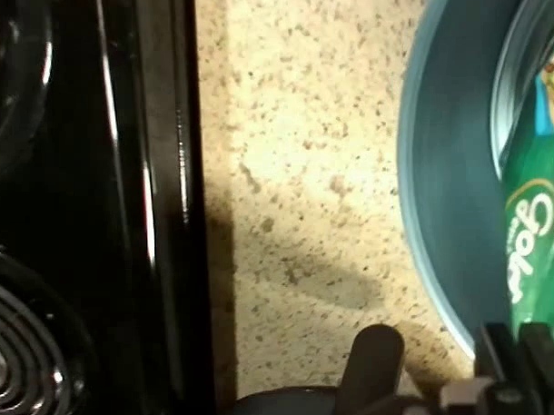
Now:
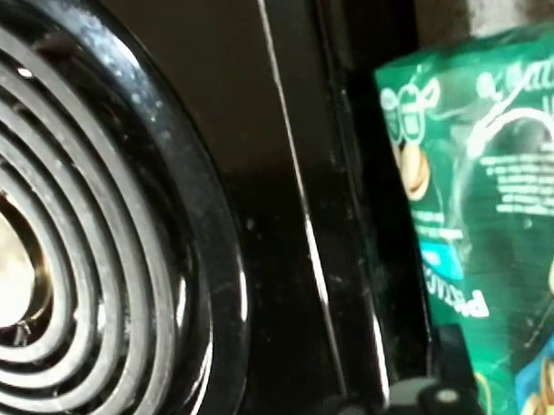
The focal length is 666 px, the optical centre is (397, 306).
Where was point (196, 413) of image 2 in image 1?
[3, 130]
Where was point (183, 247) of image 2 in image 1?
[6, 2]
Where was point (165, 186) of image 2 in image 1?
out of view
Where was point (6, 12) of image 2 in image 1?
out of view
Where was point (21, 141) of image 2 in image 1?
out of view
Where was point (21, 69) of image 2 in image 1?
out of view
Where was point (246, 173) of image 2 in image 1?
out of view
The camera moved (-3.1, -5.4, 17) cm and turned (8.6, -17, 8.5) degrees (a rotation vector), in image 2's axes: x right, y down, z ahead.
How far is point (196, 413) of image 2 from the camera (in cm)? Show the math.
Match in image 1: (3, 130)
Lens distortion: small
Corrected for the turn = (3, 130) rotated by (-8.6, 17, -8.5) degrees = (229, 286)
Parallax in y = 286 − 413 = -127 px
Pixels from centre = 286 − 306 = -20 px
Depth = (focal length × move down − pixels from centre × move ahead) ÷ parallax = (666 × (-5.4) − (-20) × 17) ÷ (-127) = (-3596.4 − (-340)) ÷ (-127) = -3256.4 ÷ (-127) = 25.6 cm
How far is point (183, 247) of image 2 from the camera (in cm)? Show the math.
Match in image 1: (6, 2)
Lens distortion: small
Corrected for the turn = (6, 2) rotated by (-8.6, 17, -8.5) degrees = (223, 181)
Parallax in y = 181 − 247 = -66 px
Pixels from centre = 181 − 306 = -125 px
Depth = (focal length × move down − pixels from centre × move ahead) ÷ parallax = (666 × (-5.4) − (-125) × 17) ÷ (-66) = (-3596.4 − (-2125)) ÷ (-66) = -1471.4 ÷ (-66) = 22.3 cm
